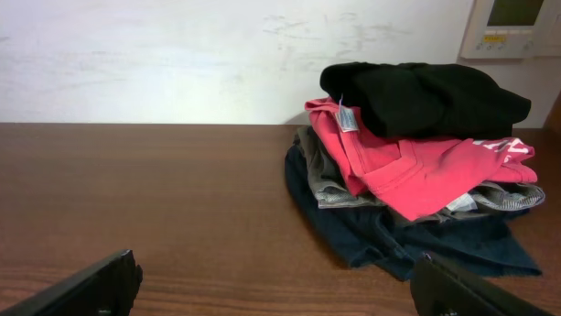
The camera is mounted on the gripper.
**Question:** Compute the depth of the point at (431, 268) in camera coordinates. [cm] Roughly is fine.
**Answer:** 9 cm

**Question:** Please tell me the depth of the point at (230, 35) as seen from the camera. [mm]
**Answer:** 545 mm

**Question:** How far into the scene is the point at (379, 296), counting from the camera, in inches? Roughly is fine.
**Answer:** 11 in

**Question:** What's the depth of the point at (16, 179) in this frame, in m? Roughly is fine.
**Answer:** 0.44 m

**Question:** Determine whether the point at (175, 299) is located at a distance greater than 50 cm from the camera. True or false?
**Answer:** False

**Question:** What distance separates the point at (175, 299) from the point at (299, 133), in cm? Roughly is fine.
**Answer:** 29 cm

